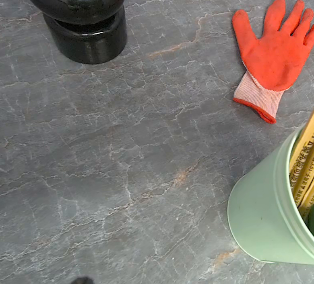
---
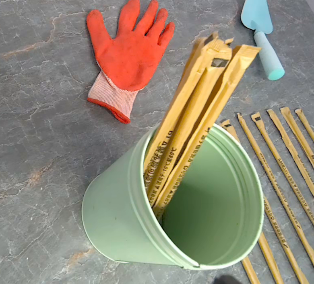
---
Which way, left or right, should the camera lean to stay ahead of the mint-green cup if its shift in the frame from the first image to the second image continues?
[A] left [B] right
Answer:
A
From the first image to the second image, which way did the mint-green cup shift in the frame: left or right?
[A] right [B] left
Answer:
B
